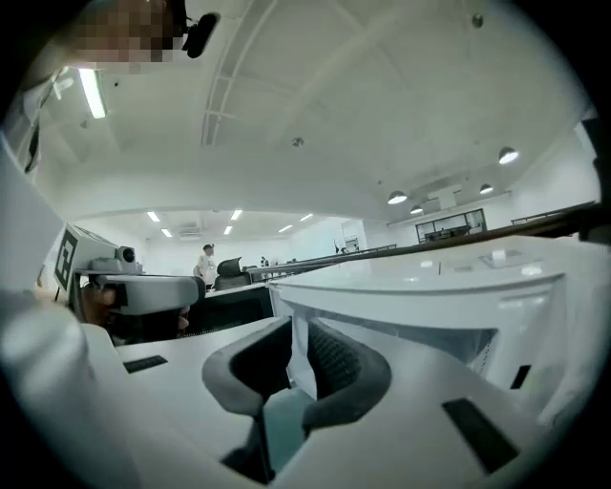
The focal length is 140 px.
Relative to the camera, the point at column 412, row 135 sits at a depth of 8.3 ft.
The distance between the camera and the point at column 330, row 128 comes out to 8.1 ft.
The point at column 356, row 174 has a depth from the camera of 13.1 ft.
The point at column 331, row 173 and the point at column 412, row 135 sit about 7.7 ft from each other.
Looking through the camera, the point at column 314, row 204 is about 11.4 ft away.
